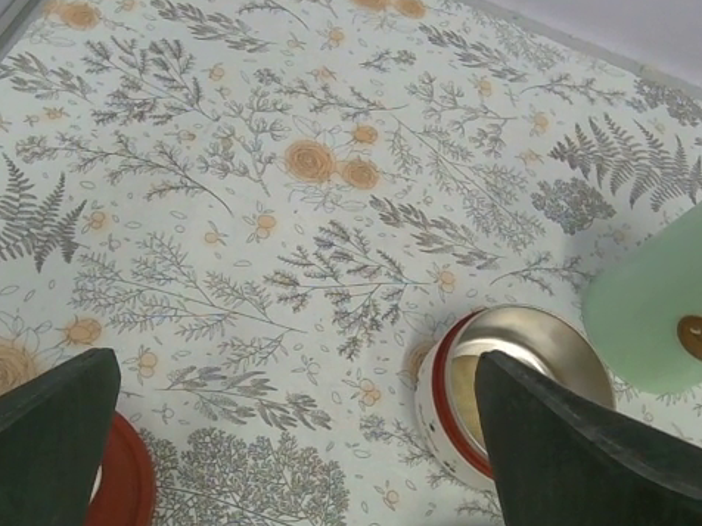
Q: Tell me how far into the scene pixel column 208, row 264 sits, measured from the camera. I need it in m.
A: 0.430m.
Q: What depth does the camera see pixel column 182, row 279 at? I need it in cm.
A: 42.0cm.
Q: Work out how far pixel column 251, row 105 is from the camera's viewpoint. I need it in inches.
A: 19.8in.
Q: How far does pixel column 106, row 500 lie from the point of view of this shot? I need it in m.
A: 0.334m.
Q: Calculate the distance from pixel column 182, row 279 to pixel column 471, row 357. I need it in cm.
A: 19.7cm.
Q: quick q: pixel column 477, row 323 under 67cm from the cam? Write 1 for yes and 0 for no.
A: 1
